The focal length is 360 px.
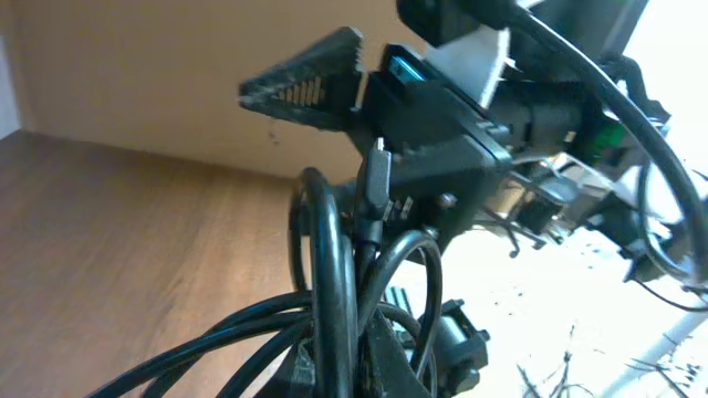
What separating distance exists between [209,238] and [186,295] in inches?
5.38

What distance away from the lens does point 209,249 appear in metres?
0.63

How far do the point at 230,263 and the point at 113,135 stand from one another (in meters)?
0.46

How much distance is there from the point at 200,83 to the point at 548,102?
2.404 feet

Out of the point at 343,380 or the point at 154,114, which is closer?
the point at 343,380

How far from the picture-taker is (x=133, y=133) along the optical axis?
0.81m

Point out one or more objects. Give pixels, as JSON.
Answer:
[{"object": "cables", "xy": [331, 275]}]

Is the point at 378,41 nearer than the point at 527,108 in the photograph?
No

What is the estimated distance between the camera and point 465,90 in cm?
18.5

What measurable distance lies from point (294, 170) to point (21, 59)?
0.59m

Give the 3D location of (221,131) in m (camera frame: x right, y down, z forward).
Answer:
(-0.307, -0.159, 0.829)

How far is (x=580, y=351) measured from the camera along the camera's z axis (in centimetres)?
132.5

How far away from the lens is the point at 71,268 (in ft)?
1.72

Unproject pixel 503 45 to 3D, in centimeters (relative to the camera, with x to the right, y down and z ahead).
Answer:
(6.7, -7.0, 16.1)

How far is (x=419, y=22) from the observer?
0.17 meters

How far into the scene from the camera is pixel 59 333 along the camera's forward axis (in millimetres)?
442

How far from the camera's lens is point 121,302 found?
500 mm

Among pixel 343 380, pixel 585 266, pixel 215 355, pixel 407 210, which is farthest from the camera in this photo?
pixel 215 355
